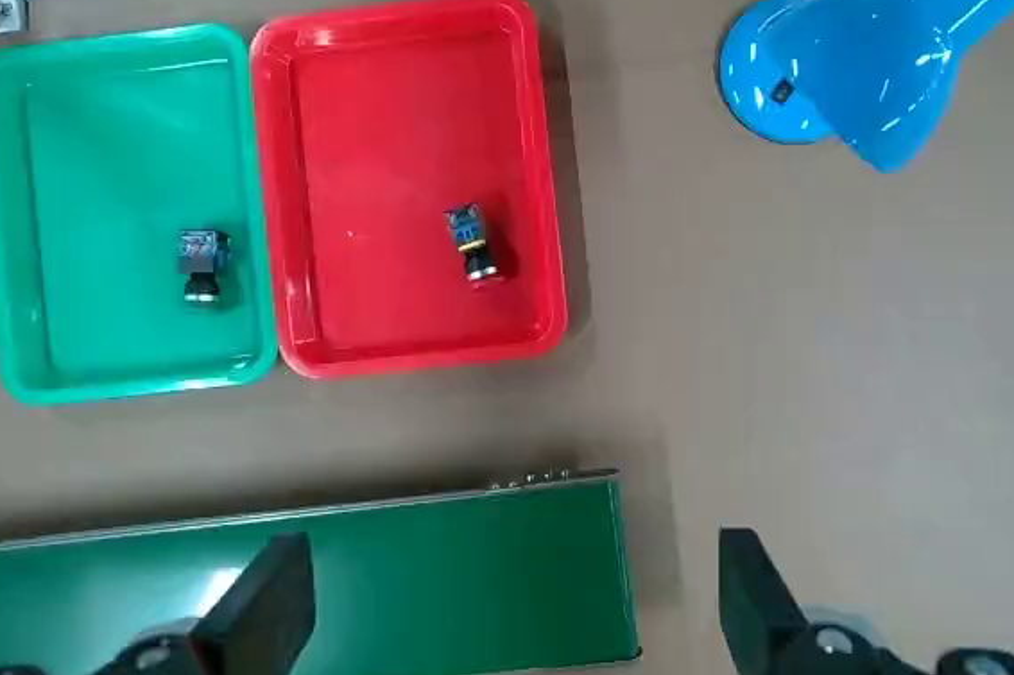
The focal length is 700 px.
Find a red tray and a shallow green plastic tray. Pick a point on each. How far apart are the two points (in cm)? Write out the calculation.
Red tray: at (400, 110), depth ≈ 65.2 cm
Shallow green plastic tray: at (120, 135), depth ≈ 66.1 cm
Difference across the image ≈ 27.2 cm
Depth difference = 66.1 - 65.2 = 0.9 cm
Straight-line distance = sqrt(difference across the image^2 + depth difference^2) = sqrt(27.2^2 + 0.9^2) = 27.2 cm
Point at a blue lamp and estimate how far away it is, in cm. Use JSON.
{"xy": [853, 59], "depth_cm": 34.2}
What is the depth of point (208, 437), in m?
0.66
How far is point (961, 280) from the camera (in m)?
0.64
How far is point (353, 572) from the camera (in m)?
0.58
